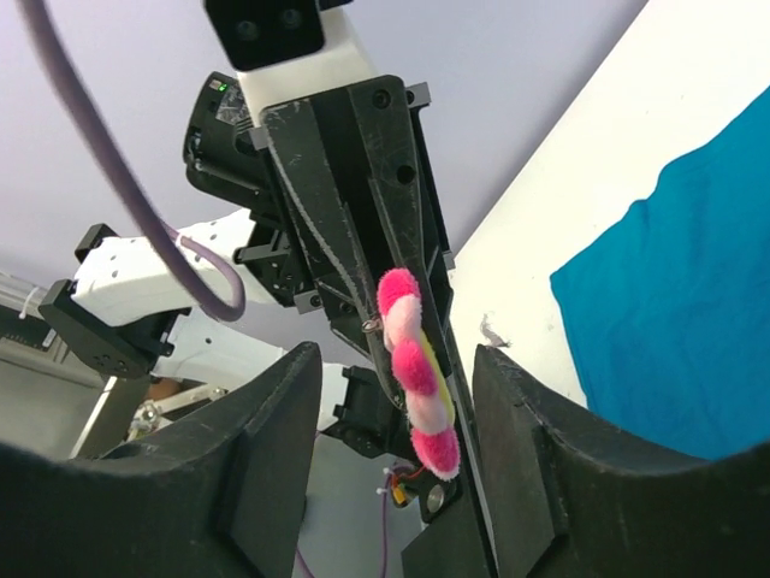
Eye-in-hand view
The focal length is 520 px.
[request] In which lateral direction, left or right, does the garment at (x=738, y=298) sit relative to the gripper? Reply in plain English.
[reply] It's right for the garment at (x=738, y=298).
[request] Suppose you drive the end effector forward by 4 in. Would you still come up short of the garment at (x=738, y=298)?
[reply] yes
